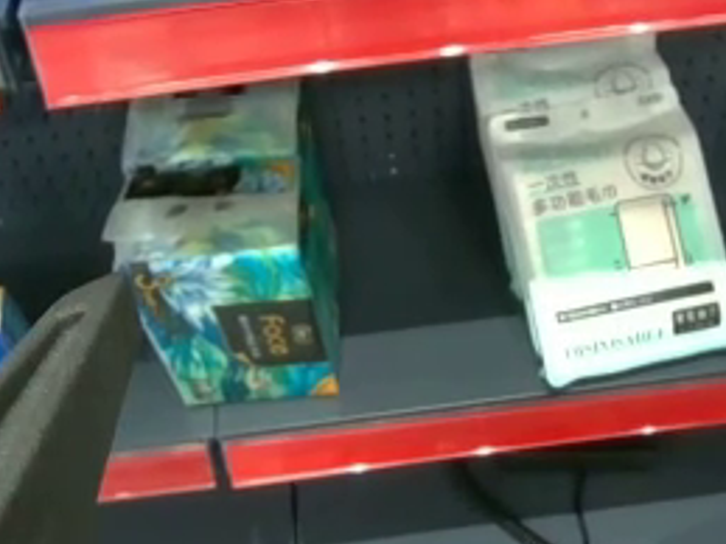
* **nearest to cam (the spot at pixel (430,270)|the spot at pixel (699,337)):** spot at pixel (699,337)
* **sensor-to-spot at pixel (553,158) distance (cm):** 77.2
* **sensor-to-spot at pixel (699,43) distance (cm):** 85.2
